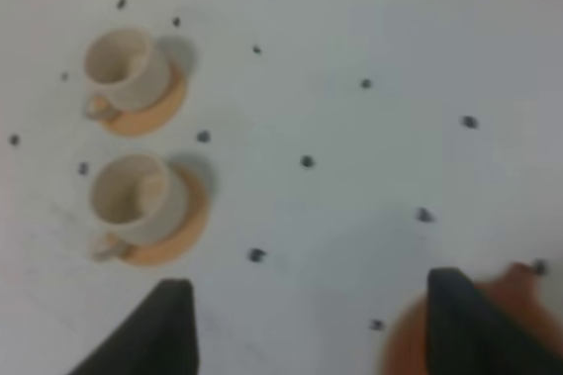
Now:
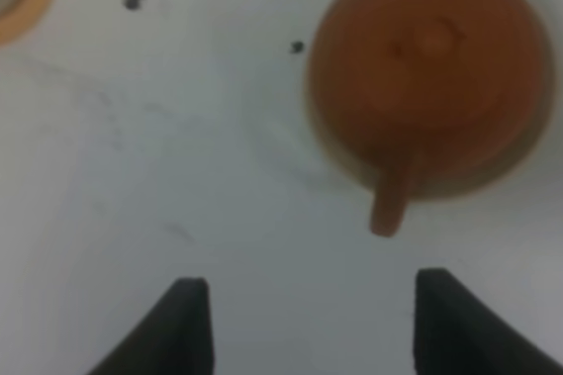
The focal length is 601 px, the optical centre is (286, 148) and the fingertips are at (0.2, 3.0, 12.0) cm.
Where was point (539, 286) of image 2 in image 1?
out of view
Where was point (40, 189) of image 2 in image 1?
out of view
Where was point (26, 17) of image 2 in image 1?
[174, 248]
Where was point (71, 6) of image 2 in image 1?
[210, 247]
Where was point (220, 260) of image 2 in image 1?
out of view
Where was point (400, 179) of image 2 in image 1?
out of view
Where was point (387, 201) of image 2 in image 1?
out of view
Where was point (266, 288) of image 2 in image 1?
out of view
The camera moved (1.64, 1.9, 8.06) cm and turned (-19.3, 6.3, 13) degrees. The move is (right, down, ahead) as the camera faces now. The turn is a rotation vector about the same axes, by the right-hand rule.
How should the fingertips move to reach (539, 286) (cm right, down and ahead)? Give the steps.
Same point in image 1: out of view, so can't triangulate
Depth: about 26.0 cm
Right of the camera: about 10.8 cm
Down from the camera: about 5.9 cm
Offset = (right, down, depth) - fingertips = (10.8, 5.9, 26.0) - (0.2, 3.0, 12.0) = (10.6, 2.9, 14.0) cm
Would closing now pinch that exact spot? no
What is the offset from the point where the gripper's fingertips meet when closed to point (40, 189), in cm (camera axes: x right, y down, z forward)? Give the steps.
Same point in image 1: out of view, so can't triangulate
Depth: about 30.1 cm
Right of the camera = (x - centre x) * depth / focal length = (40 - 286) * 30.1 / 601 = -12.3 cm
Down from the camera = (y - centre y) * depth / focal length = (189 - 148) * 30.1 / 601 = 2.1 cm
Offset = (right, down, depth) - fingertips = (-12.3, 2.1, 30.1) - (0.2, 3.0, 12.0) = (-12.5, -0.9, 18.1) cm
Would closing now pinch that exact spot? no
